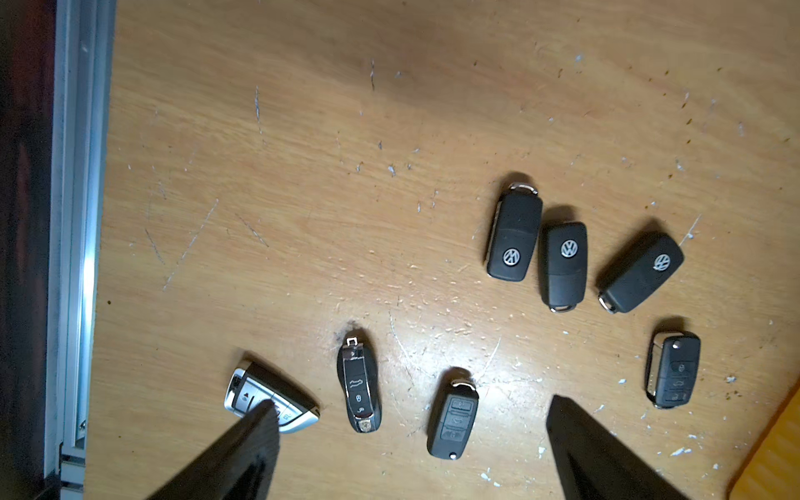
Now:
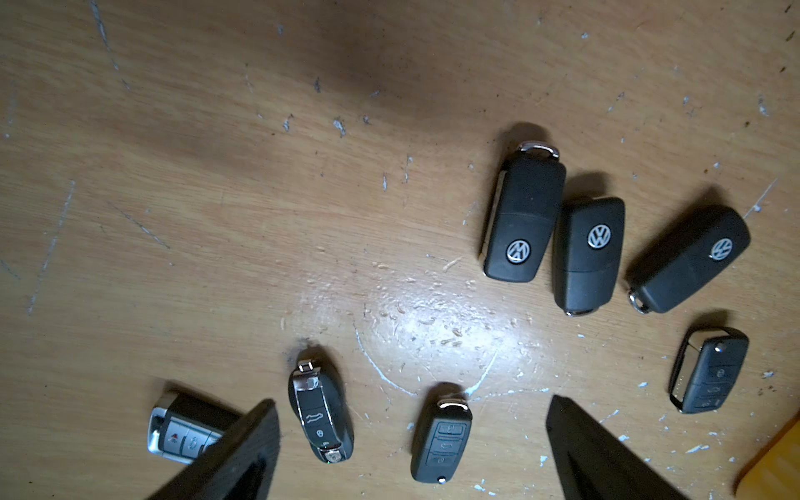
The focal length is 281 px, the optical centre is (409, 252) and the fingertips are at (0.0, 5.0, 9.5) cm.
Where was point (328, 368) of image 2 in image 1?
[368, 346]
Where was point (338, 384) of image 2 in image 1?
[374, 361]
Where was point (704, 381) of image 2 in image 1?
[669, 374]
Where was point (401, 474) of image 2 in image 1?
[417, 456]
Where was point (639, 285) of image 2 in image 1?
[605, 289]
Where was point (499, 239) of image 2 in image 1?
[497, 247]
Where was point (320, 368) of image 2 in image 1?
[363, 344]
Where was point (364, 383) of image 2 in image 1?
[393, 363]
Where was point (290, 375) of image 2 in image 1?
[339, 349]
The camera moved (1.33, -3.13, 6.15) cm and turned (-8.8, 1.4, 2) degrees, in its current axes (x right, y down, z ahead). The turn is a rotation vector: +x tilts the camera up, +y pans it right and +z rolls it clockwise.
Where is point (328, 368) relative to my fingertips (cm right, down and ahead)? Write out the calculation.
In image 1: (368, 346)
Lens distortion: small
With the camera's turn undone = (368, 346) rotated by (8.8, -1.4, -2) degrees = (365, 302)
Shift in y = 302 - 368 = -66 px
Pixels from centre = 302 - 252 = 50 px
Depth = (focal length * move down - pixels from centre * move ahead) / shift = (281 * (-3.13) - 50 * 6.15) / (-66) = (-879.53 - 307.5) / (-66) = -1187.03 / (-66) = 18.0 cm
Right of the camera ≈ -5.2 cm
Down from the camera ≈ 7.0 cm
From the fingertips = (right, down, depth) - fingertips = (-5.2, 7.0, 18.0) - (0.0, 5.0, 9.5) = (-5.2, 2.0, 8.5) cm
Would closing now pinch that exact spot? no
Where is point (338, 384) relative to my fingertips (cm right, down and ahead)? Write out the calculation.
In image 1: (374, 361)
Lens distortion: small
With the camera's turn undone = (374, 361) rotated by (8.8, -1.4, -2) degrees = (372, 315)
Shift in y = 315 - 384 = -69 px
Pixels from centre = 315 - 252 = 63 px
Depth = (focal length * move down - pixels from centre * move ahead) / shift = (281 * (-3.13) - 63 * 6.15) / (-69) = (-879.53 - 387.45) / (-69) = -1266.98 / (-69) = 18.4 cm
Right of the camera ≈ -4.7 cm
Down from the camera ≈ 8.1 cm
From the fingertips = (right, down, depth) - fingertips = (-4.7, 8.1, 18.4) - (0.0, 5.0, 9.5) = (-4.7, 3.1, 8.9) cm
Would closing now pinch that exact spot? no
